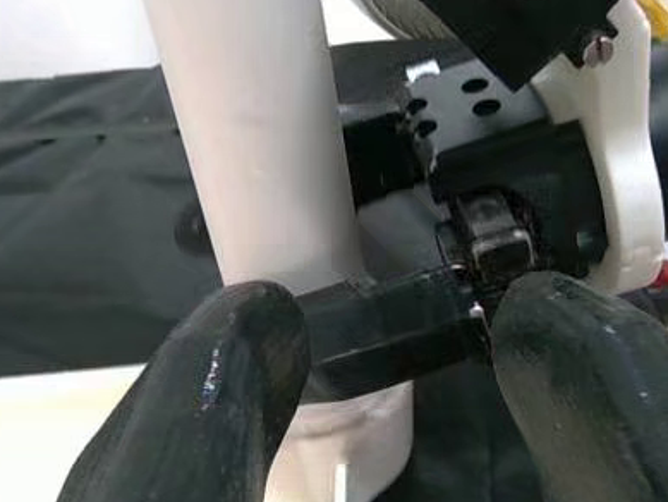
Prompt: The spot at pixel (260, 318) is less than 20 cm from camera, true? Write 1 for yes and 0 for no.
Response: 1

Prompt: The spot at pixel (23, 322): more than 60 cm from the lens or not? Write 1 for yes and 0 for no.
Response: 0

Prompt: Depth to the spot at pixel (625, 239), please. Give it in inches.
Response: I'd say 5.6 in.

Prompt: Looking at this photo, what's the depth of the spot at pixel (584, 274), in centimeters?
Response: Roughly 15.4 cm.

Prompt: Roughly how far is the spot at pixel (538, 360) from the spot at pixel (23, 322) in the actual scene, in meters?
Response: Roughly 0.252 m in a straight line.

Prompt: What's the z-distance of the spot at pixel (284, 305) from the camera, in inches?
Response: It's about 4.5 in away.

